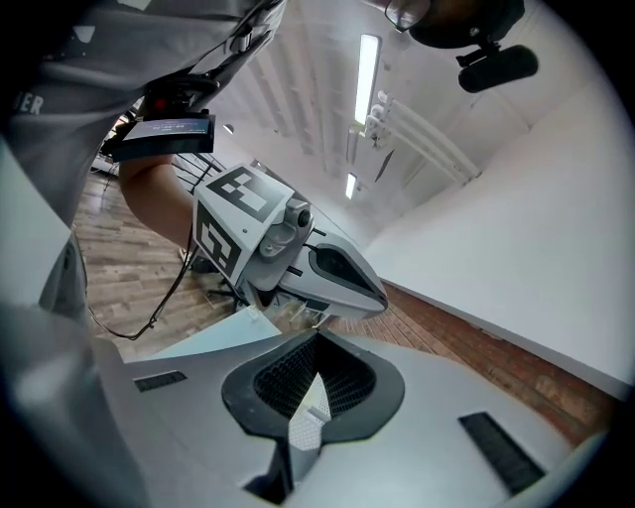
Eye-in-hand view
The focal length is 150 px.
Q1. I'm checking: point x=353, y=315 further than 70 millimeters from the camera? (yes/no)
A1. yes

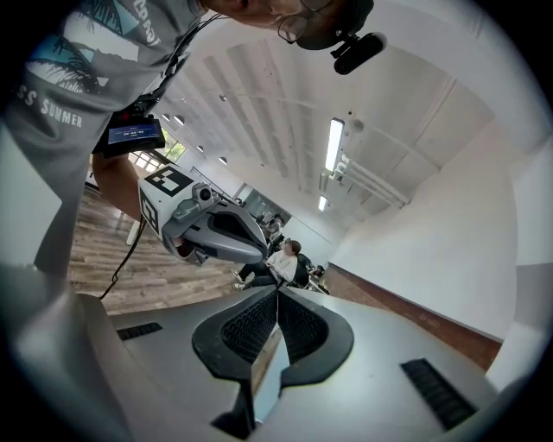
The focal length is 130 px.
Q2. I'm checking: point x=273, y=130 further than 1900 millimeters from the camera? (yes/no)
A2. yes

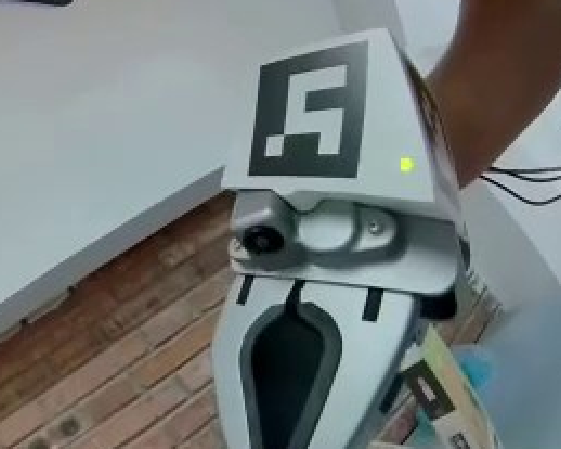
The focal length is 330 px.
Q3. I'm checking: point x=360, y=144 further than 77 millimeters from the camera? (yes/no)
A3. yes

